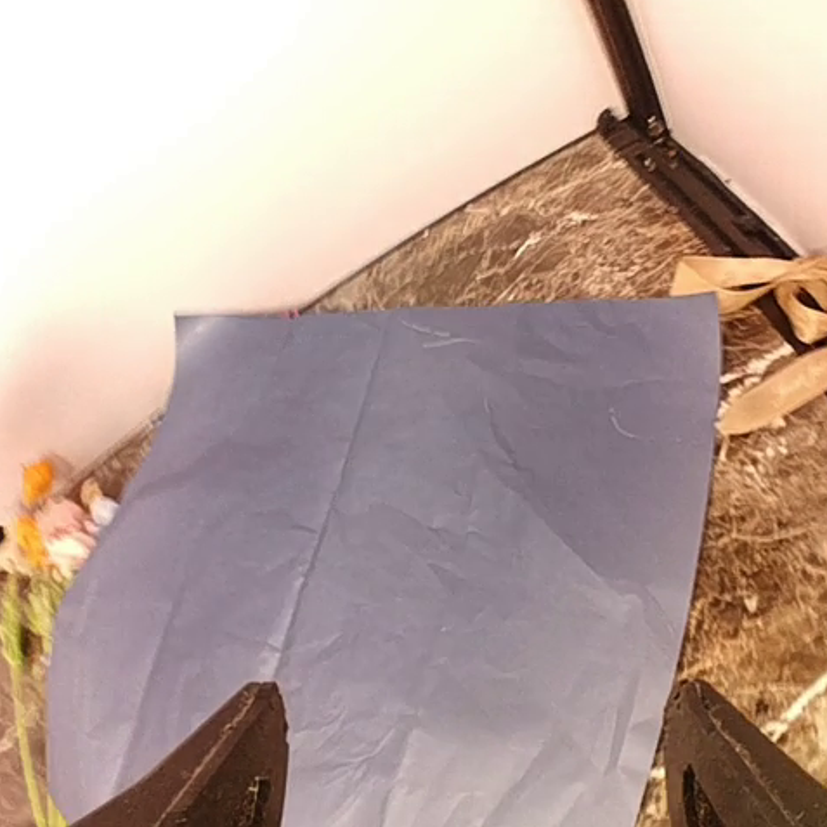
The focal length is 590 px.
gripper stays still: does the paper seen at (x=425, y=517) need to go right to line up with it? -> Yep
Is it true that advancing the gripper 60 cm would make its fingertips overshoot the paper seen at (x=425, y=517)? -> Yep
